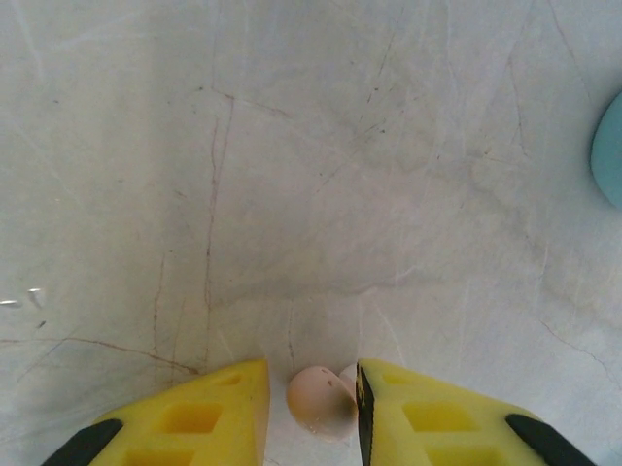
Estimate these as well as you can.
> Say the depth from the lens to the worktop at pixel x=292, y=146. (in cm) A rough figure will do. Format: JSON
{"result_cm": 7}
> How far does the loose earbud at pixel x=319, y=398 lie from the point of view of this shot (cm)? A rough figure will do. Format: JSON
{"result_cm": 9}
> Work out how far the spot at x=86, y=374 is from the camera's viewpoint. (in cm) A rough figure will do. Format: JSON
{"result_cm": 7}
